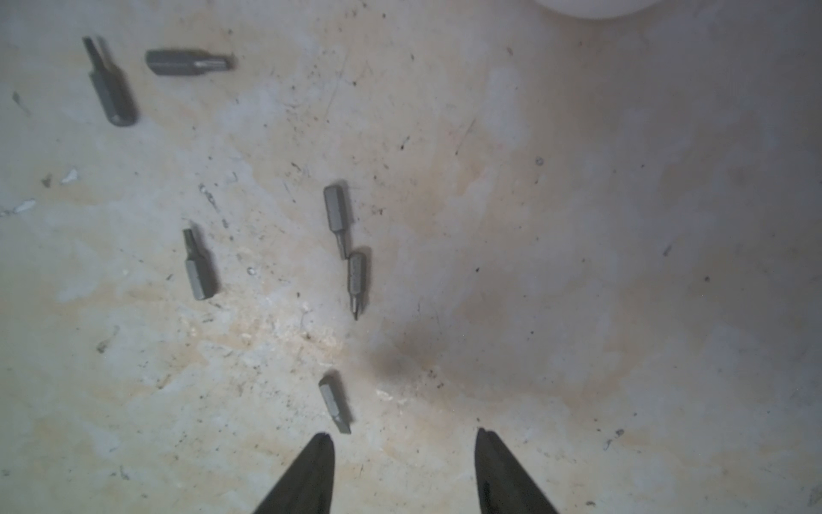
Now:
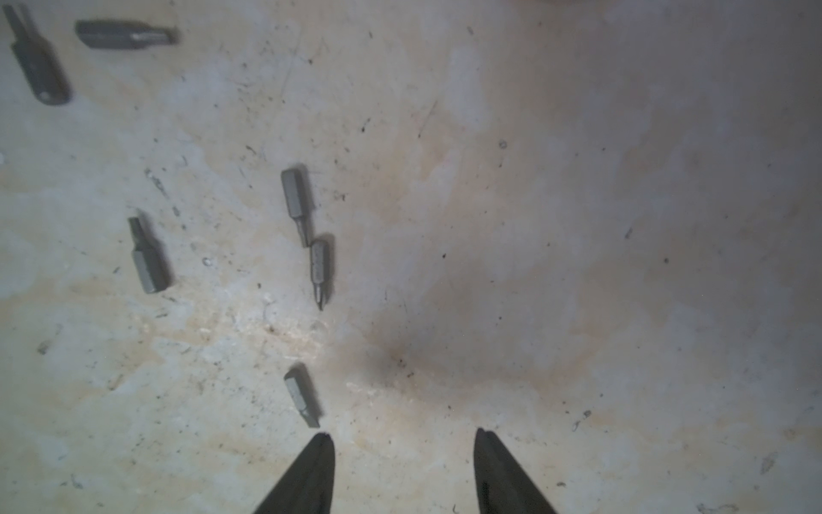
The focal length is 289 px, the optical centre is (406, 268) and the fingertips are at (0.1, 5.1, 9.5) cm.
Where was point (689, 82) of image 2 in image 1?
[733, 99]
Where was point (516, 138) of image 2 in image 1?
[553, 155]
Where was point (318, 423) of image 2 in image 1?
[349, 429]
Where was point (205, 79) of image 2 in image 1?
[256, 101]
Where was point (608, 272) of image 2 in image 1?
[645, 289]
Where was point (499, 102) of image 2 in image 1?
[537, 120]
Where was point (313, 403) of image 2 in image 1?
[345, 409]
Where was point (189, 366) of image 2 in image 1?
[230, 369]
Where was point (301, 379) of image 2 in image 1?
[334, 385]
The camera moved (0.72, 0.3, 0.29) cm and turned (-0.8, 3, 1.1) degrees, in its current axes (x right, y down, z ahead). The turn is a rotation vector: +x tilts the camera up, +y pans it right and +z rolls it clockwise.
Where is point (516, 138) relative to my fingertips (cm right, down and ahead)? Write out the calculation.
In image 1: (553, 155)
Lens distortion: small
Without the rotation = (553, 155) rotated by (0.8, -3, -1.1) degrees = (533, 151)
Disparity in x = 533 - 516 = 17 px
Pixels from centre = 533 - 406 = 127 px
Depth = (focal length × move right - pixels from centre × move ahead) / disparity = (289 × 0.72 - 127 × 0.29) / 17 = (208.08 - 36.83) / 17 = 171.25 / 17 = 10.1 cm
Right of the camera ≈ 3.9 cm
Down from the camera ≈ -4.2 cm
Offset = (right, down, depth) - fingertips = (3.9, -4.2, 10.1) - (0.1, 5.1, 9.5) = (3.8, -9.3, 0.6) cm
Is that point where the fingertips would close? no
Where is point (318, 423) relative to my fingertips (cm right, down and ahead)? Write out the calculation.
In image 1: (349, 429)
Lens distortion: small
Without the rotation = (349, 429) rotated by (0.8, -3, -1.1) degrees = (337, 427)
Disparity in x = 337 - 318 = 19 px
Pixels from centre = 337 - 406 = -69 px
Depth = (focal length × move right - pixels from centre × move ahead) / disparity = (289 × 0.72 - (-69) × 0.29) / 19 = (208.08 - (-20.01)) / 19 = 228.09 / 19 = 12.0 cm
Right of the camera ≈ -3.6 cm
Down from the camera ≈ 6.0 cm
Offset = (right, down, depth) - fingertips = (-3.6, 6.0, 12.0) - (0.1, 5.1, 9.5) = (-3.7, 0.9, 2.5) cm
Is that point where the fingertips would close? no
